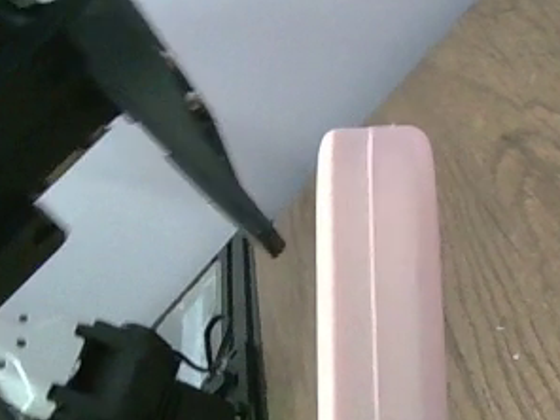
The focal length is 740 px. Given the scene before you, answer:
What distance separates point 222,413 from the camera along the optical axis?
585 millimetres

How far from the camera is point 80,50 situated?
21.6 cm

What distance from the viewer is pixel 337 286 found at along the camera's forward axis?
3.04 inches

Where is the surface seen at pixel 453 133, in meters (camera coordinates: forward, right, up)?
(0.583, 0.139, 0.062)

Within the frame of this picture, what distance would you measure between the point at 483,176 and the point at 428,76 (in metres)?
0.19

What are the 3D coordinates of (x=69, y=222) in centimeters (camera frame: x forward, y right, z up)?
(85.5, -22.8, -1.5)

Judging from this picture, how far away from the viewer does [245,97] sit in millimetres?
788

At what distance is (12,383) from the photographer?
51.2 cm

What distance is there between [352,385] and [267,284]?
2.138 feet

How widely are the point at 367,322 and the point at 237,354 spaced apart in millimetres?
613

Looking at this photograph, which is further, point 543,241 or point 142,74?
point 543,241

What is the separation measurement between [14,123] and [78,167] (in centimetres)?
60.7

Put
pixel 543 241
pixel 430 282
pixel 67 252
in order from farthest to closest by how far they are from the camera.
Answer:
pixel 67 252, pixel 543 241, pixel 430 282

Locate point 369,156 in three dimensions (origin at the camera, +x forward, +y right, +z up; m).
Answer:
(0.083, 0.010, 0.006)

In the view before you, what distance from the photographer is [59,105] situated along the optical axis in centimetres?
23.6

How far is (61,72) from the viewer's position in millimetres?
226

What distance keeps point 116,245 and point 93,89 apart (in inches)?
25.66

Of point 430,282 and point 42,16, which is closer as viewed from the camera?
point 430,282

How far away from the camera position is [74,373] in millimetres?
527

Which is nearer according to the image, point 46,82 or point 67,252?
point 46,82

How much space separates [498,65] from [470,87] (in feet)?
0.10

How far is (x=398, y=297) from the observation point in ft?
0.24

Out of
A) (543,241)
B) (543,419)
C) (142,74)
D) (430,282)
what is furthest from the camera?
(543,241)
